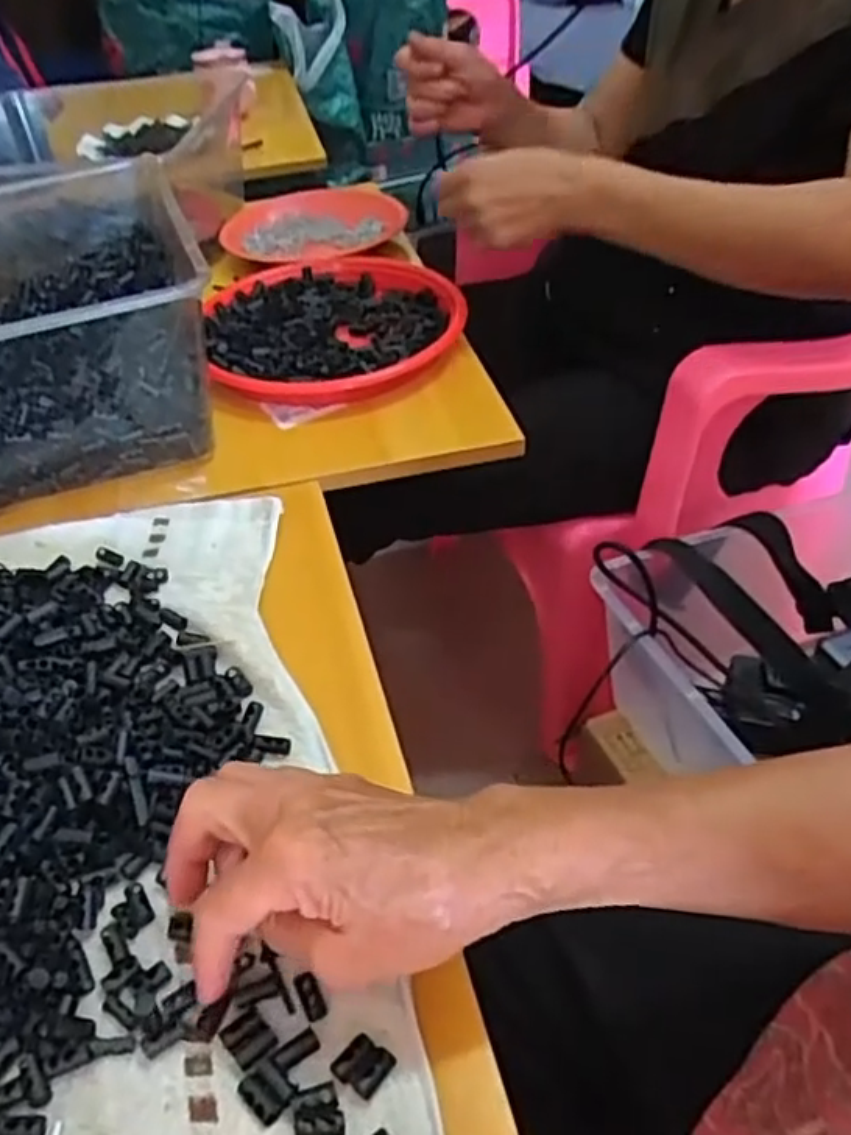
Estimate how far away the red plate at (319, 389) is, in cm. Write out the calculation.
Edges: (209, 354), (466, 317)
Actual size ~ 23.1 cm
Size in the image = sqrt((466 - 209)**2 + (354 - 317)**2) = 260 px
Focal length ~ 900 px
Distance = focal length * actual size / size in the image = 900 * 23.1 / 260 = 80.0 cm
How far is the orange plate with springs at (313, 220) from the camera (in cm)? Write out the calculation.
Edges: (218, 240), (406, 210)
Actual size ~ 21.4 cm
Size in the image = sqrt((406 - 218)**2 + (240 - 210)**2) = 190 px
Distance = focal length * actual size / size in the image = 900 * 21.4 / 190 = 101.4 cm
